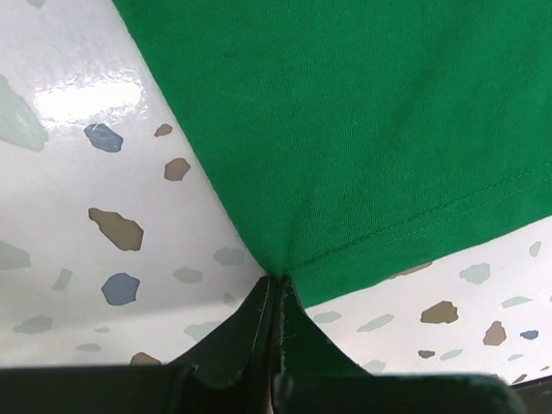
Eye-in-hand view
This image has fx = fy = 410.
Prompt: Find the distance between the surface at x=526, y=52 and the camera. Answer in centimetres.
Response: Around 12 centimetres

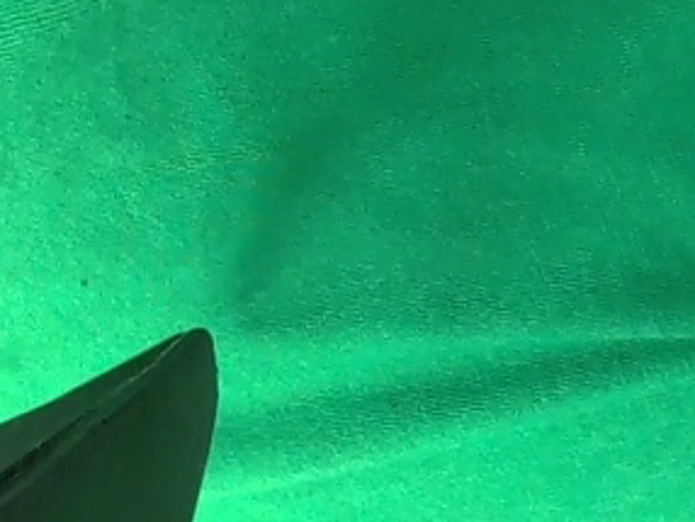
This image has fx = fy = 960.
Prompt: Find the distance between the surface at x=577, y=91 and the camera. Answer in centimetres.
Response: Around 12 centimetres

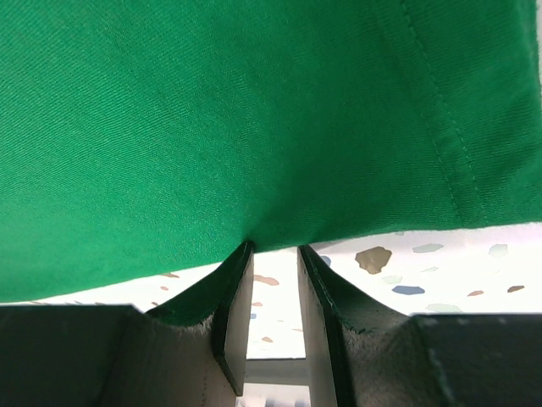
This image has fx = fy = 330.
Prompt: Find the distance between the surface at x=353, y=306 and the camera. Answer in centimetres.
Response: Around 8 centimetres

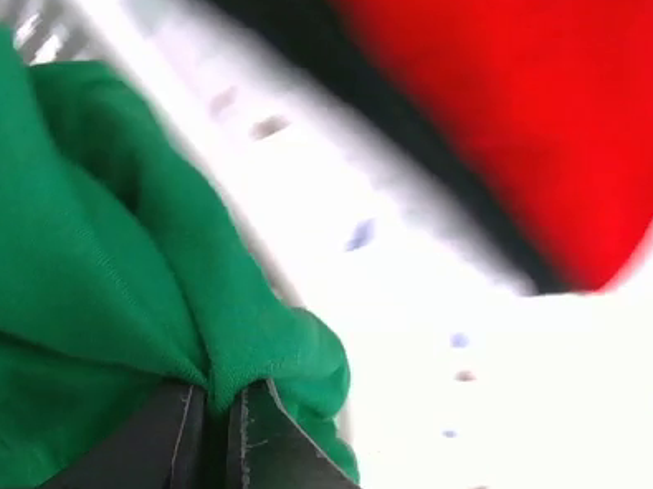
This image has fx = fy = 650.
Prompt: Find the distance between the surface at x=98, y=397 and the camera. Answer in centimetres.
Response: Around 12 centimetres

